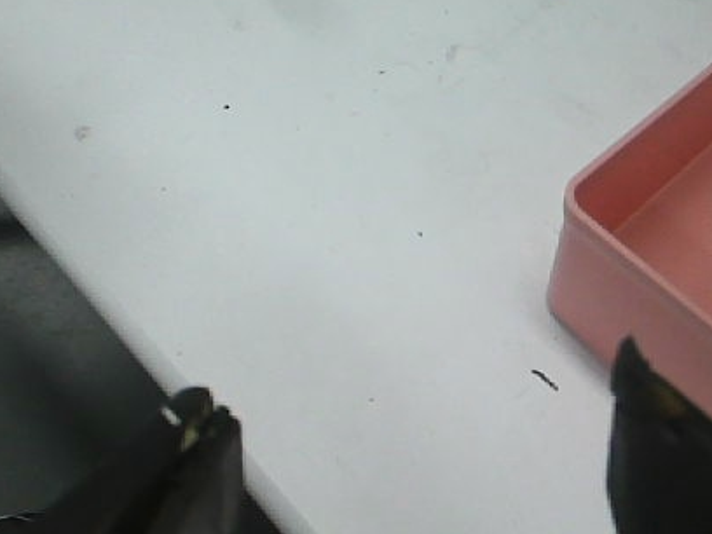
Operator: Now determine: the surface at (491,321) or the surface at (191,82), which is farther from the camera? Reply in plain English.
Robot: Of the surface at (491,321) and the surface at (191,82), the one sitting further away is the surface at (191,82).
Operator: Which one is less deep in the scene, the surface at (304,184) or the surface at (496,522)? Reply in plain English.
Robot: From the camera's viewpoint, the closer of the surface at (304,184) and the surface at (496,522) is the surface at (496,522).
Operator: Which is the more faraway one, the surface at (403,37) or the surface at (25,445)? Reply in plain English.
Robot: Out of the surface at (403,37) and the surface at (25,445), the one further from the camera is the surface at (25,445).
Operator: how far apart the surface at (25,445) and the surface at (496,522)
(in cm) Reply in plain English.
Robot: The vector from the surface at (25,445) to the surface at (496,522) has a length of 95.8 cm.
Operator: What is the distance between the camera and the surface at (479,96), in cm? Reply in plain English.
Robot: The depth of the surface at (479,96) is 51.2 cm.
